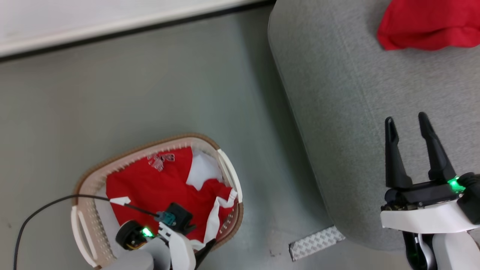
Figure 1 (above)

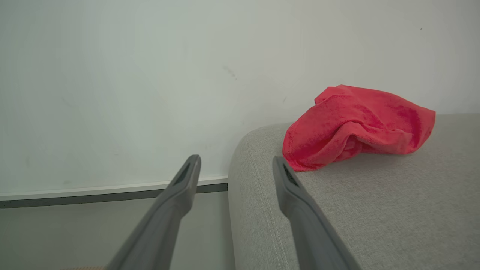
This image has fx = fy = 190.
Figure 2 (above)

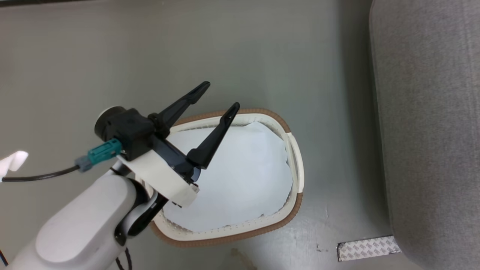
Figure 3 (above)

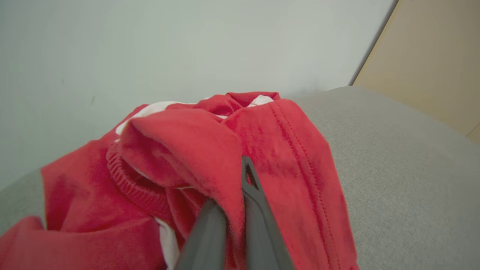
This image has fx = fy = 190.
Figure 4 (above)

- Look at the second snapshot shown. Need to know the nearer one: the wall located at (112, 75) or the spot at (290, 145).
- The spot at (290, 145) is nearer the lens.
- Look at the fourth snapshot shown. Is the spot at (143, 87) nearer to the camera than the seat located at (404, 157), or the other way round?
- The seat located at (404, 157), it seems.
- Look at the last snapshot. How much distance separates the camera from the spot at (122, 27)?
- Its depth is about 10.5 inches.
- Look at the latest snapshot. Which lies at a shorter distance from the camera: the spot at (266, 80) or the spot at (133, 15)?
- The spot at (133, 15) is in front.
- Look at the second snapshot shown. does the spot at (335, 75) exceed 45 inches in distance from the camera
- no
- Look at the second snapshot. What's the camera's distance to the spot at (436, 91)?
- Looks like 22.7 inches.
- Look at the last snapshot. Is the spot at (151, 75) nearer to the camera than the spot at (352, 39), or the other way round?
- Looks like the spot at (151, 75).
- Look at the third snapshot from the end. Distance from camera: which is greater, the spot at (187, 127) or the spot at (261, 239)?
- The spot at (187, 127) is further.
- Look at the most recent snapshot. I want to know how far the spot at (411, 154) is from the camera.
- It's 11.1 inches away.
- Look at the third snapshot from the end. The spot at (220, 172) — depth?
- Around 25.8 inches.
